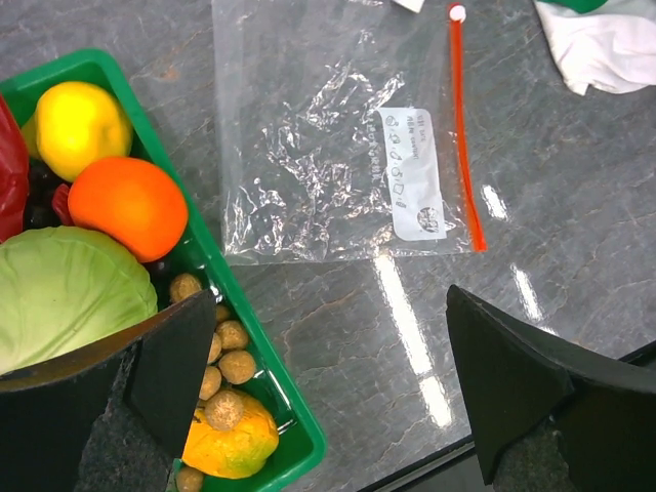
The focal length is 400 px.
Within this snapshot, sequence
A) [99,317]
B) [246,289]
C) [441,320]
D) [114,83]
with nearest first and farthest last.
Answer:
[99,317]
[114,83]
[246,289]
[441,320]

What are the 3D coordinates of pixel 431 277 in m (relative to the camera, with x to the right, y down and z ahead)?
(0.099, 0.030, 0.412)

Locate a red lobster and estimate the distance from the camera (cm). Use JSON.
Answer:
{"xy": [10, 169], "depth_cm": 27.6}

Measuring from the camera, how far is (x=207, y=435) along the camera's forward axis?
0.301m

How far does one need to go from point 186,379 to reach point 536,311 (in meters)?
0.411

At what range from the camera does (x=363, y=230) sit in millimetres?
400

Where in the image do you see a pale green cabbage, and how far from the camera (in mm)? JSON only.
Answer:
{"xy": [62, 292], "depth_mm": 216}

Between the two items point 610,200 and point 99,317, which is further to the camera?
point 610,200

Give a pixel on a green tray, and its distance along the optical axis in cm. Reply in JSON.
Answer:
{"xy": [205, 246], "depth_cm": 31.1}

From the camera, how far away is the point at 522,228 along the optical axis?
433mm

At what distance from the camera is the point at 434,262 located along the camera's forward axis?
41.3cm

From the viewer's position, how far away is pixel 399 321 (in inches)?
15.89

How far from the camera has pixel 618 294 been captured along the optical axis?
453 millimetres

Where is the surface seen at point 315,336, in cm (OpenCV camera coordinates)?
(-1.8, 8.6, 38.7)

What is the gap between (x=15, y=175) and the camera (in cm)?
27.8

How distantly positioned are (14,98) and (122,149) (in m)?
0.078

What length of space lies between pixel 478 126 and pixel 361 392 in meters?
0.302

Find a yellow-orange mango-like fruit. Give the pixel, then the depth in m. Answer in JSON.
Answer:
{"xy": [231, 446], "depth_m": 0.305}

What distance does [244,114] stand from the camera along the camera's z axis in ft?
1.255

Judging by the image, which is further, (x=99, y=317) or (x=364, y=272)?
(x=364, y=272)

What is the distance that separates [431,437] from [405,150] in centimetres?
29.4
